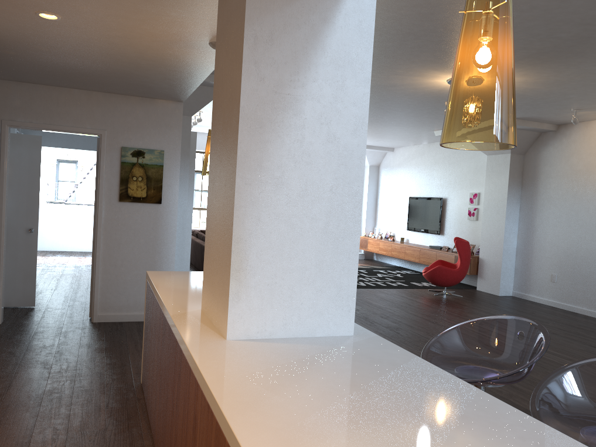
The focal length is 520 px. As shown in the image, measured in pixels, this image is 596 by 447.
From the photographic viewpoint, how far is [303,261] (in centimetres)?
230

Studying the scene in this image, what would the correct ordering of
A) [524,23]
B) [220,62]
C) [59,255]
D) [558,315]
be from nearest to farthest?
[220,62] < [524,23] < [558,315] < [59,255]

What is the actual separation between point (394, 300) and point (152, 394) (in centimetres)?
549

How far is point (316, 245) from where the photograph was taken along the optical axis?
7.61 feet

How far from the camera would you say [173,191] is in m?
5.92

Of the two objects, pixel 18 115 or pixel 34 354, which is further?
pixel 18 115

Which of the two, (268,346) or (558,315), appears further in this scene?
(558,315)

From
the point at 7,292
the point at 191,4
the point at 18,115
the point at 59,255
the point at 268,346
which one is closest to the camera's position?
the point at 268,346

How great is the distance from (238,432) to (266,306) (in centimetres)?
93

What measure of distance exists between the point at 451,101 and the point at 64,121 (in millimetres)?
5299

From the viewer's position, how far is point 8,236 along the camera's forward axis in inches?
239

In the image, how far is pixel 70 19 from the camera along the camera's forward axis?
3.23 m

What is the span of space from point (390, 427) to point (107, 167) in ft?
16.3

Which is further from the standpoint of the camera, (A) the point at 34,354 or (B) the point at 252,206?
(A) the point at 34,354

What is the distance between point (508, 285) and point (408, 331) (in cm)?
402

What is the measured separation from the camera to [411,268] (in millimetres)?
12441

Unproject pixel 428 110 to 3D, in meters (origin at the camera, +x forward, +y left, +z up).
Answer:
(8.03, -2.02, 1.75)

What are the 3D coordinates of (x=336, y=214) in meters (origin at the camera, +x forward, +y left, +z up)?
(2.34, -0.17, 0.04)

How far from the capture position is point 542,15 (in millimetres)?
3951

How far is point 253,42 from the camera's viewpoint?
2160 millimetres

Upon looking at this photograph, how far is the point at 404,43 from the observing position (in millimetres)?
4822

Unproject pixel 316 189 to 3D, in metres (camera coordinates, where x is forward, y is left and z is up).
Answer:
(2.30, -0.08, 0.15)

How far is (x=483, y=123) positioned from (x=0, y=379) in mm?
4088
